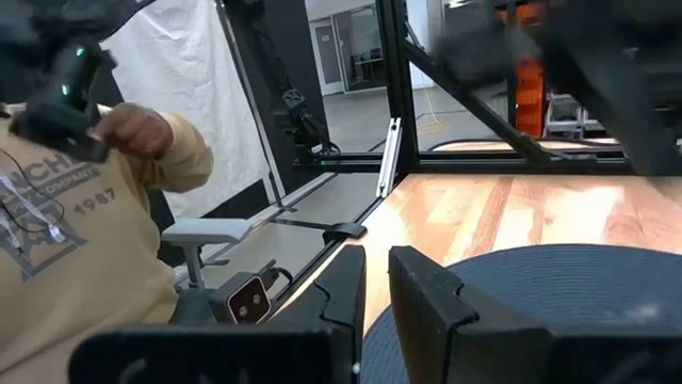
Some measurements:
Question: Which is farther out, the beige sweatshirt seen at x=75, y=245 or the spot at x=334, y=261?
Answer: beige sweatshirt seen at x=75, y=245

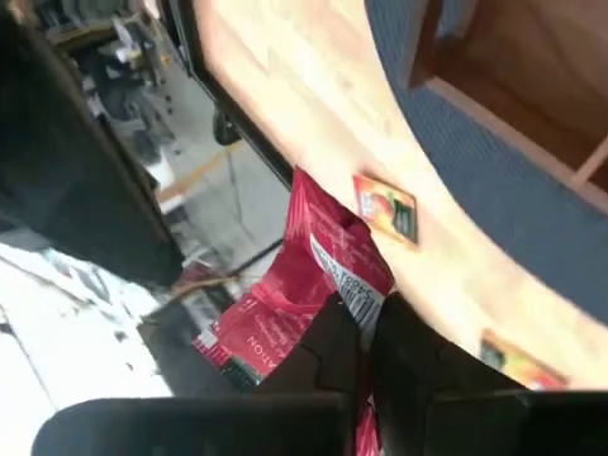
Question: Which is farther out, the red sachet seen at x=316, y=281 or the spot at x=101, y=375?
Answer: spot at x=101, y=375

